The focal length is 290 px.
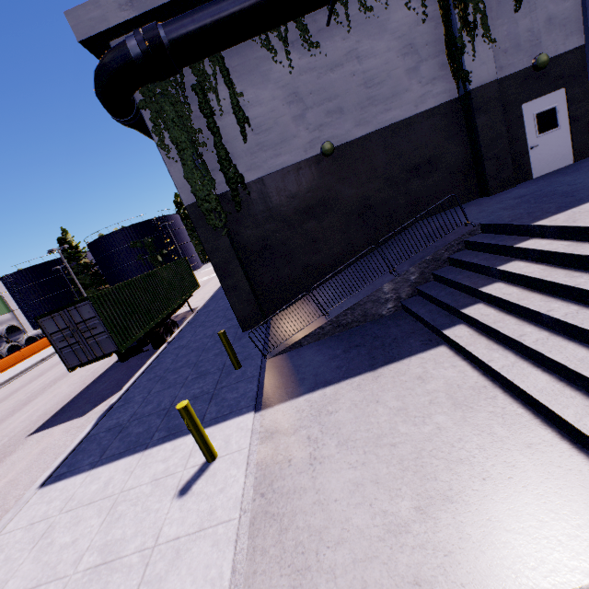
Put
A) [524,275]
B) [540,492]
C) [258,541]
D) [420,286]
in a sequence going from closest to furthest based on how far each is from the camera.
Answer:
[540,492]
[258,541]
[524,275]
[420,286]

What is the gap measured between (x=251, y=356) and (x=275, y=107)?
8.17 m

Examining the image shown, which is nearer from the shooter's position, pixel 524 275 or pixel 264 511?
pixel 264 511

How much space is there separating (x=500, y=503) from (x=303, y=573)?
2167 millimetres

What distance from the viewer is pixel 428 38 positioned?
9.48 metres

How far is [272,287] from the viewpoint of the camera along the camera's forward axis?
11.3m

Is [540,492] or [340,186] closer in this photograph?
[540,492]

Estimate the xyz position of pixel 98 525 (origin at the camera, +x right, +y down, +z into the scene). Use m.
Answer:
(-3.17, 3.72, 4.76)

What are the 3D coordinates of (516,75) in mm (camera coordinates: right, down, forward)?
(7240, -7150, 9594)

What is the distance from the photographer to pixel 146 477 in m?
5.41

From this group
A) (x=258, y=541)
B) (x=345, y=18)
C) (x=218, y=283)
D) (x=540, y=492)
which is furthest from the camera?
(x=218, y=283)

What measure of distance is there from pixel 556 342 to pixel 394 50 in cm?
1014

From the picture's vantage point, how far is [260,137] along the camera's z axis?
10.0 metres

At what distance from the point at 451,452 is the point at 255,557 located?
268 centimetres

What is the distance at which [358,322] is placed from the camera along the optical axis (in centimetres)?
810

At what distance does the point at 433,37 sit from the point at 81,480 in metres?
15.4

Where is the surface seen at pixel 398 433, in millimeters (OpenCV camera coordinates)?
(1516, 2028, 4312)

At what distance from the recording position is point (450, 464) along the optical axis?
3.59 m

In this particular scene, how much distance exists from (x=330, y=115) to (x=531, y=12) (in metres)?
6.78

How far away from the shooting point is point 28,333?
122ft

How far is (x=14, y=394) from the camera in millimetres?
17094

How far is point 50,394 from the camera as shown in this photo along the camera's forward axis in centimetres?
1422

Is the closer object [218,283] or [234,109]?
[234,109]
